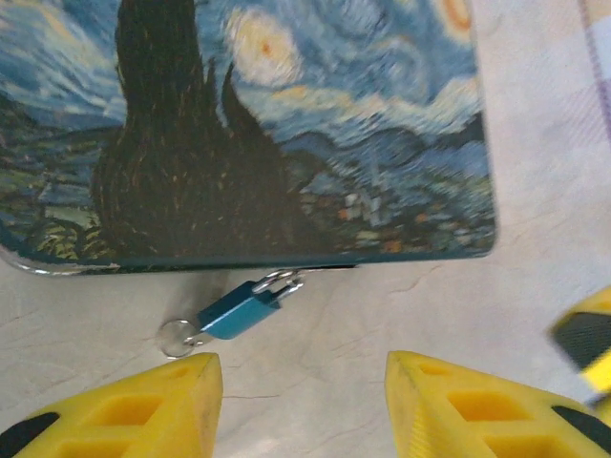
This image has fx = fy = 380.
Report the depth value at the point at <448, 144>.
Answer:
14.7 cm.
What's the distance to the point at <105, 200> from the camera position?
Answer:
7.7 cm.
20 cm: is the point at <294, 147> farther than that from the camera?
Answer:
No.
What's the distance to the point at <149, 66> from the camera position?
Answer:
8.5 cm.
